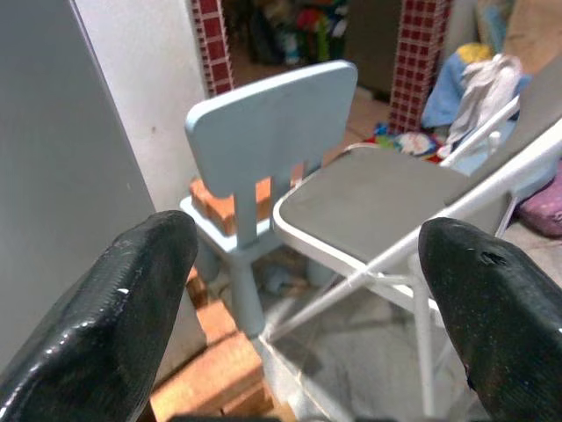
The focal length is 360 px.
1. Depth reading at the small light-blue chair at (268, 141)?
68.3 cm
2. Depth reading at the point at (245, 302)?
94.4 cm
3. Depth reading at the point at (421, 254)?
10.2 cm
